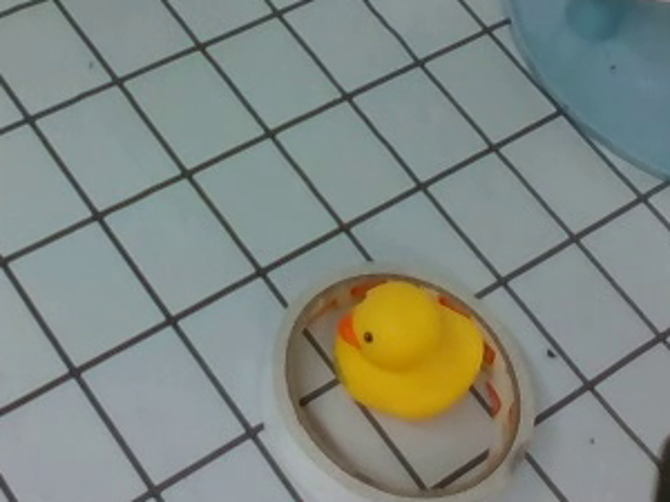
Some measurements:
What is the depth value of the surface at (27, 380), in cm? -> approx. 44.4 cm
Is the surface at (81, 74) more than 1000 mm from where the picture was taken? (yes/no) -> no
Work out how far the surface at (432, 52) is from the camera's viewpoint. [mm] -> approx. 568 mm
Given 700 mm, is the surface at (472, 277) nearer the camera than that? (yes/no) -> yes
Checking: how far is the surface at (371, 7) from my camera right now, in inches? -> approx. 22.5 in
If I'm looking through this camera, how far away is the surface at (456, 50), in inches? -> approx. 22.5 in
